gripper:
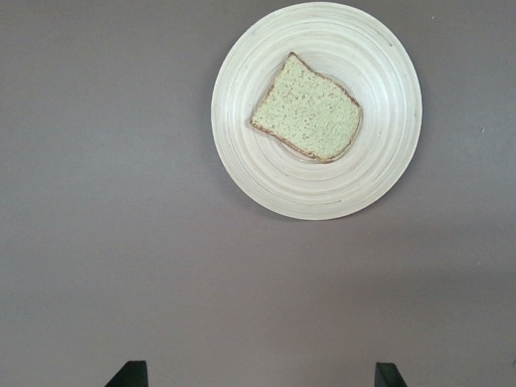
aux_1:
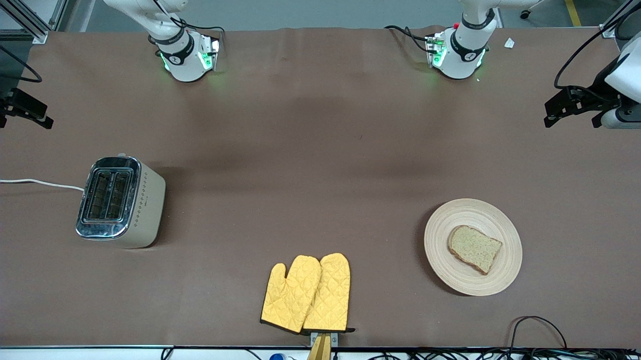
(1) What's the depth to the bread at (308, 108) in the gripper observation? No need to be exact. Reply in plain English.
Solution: It's 556 millimetres away.
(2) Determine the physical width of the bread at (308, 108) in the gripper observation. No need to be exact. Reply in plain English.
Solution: Probably around 139 millimetres.
